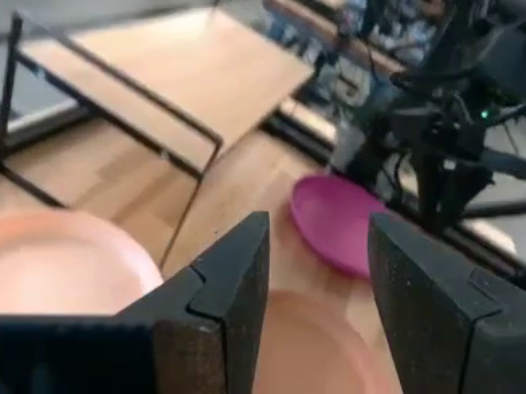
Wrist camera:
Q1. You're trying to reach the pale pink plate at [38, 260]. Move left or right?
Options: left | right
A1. left

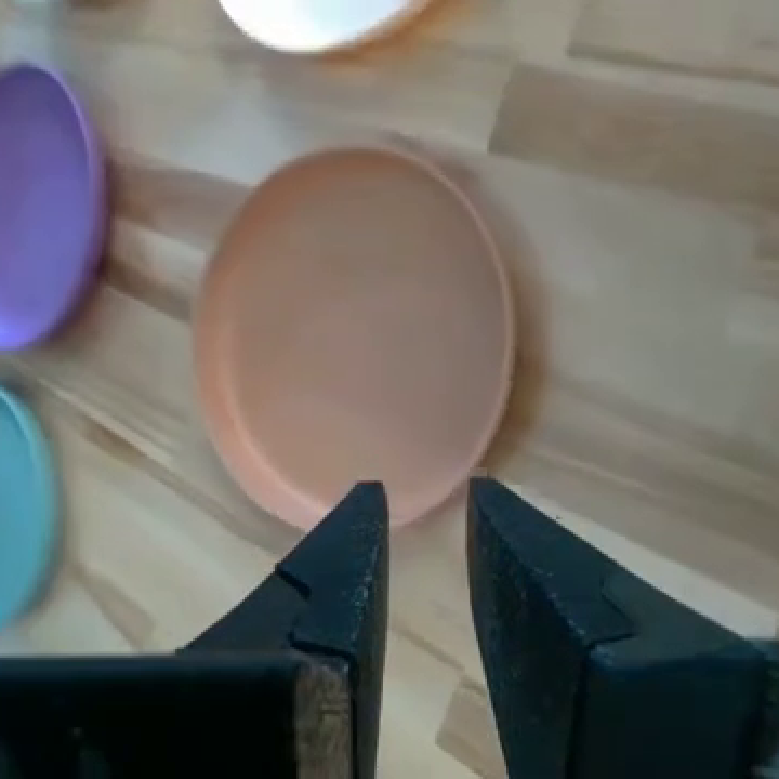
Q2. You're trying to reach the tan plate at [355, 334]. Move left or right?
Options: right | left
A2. left

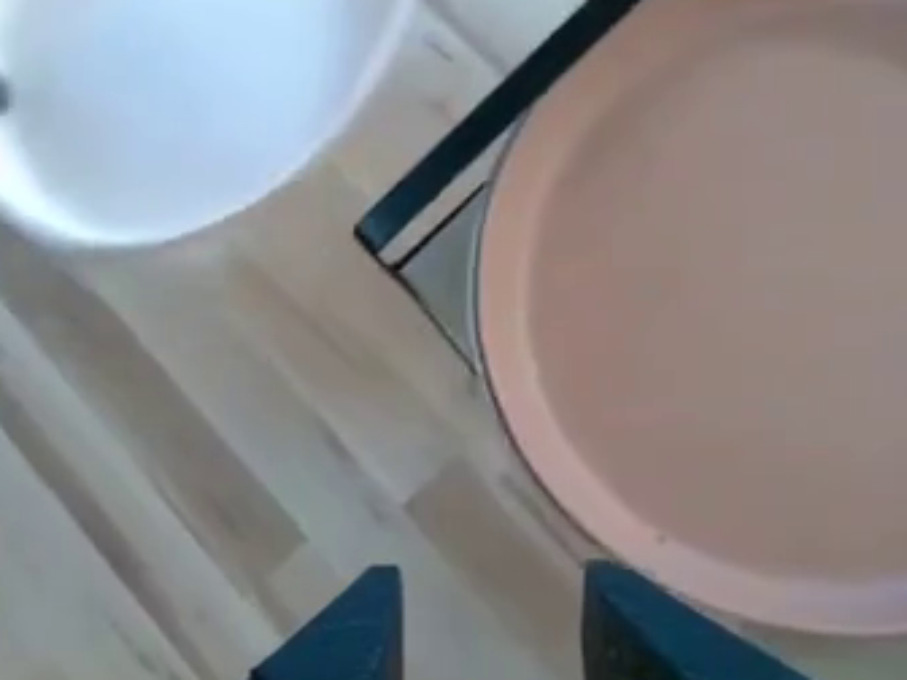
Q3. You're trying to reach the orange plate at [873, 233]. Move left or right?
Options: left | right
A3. right

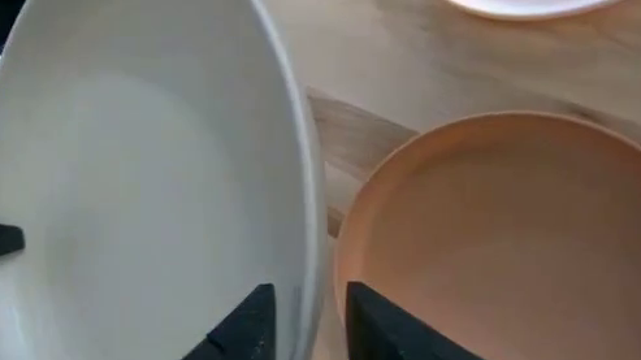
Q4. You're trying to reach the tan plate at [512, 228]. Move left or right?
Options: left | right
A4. right

